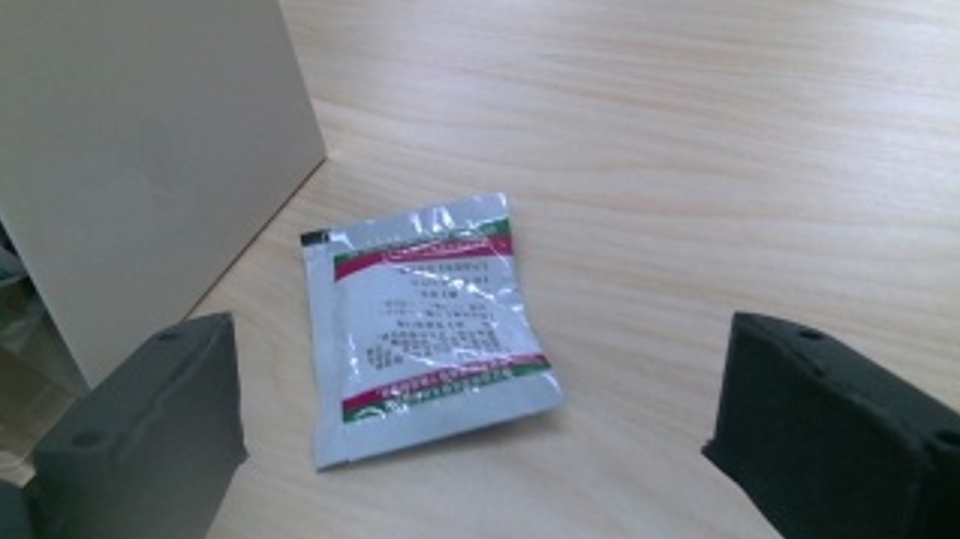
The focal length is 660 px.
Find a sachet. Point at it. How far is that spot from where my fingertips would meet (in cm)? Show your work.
Where the fingertips would meet: pixel (471, 347), depth: about 11.2 cm
Sachet: pixel (425, 323), depth: about 19.5 cm
Ahead = object depth - fingertip depth = 19.5 - 11.2 = 8.3 cm
Right of the fingertips: about -0.7 cm
Down from the fingertips: about -0.2 cm
Distance = sqrt(ahead^2 + right^2 + down^2) = sqrt(8.3^2 + (-0.7)^2 + (-0.2)^2) = 8.3 cm
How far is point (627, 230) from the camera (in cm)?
21.6
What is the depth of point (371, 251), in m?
0.217
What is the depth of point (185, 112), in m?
0.191
